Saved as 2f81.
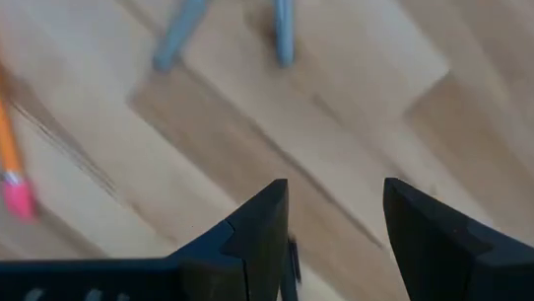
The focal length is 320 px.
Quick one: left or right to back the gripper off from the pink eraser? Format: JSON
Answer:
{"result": "right"}
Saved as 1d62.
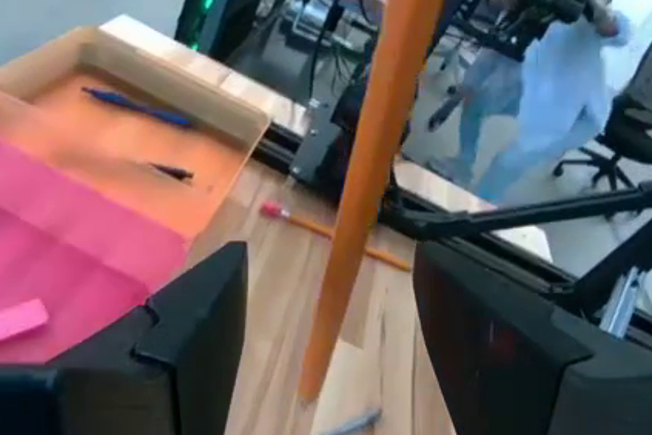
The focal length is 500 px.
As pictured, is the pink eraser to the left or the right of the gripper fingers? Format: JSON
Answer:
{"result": "left"}
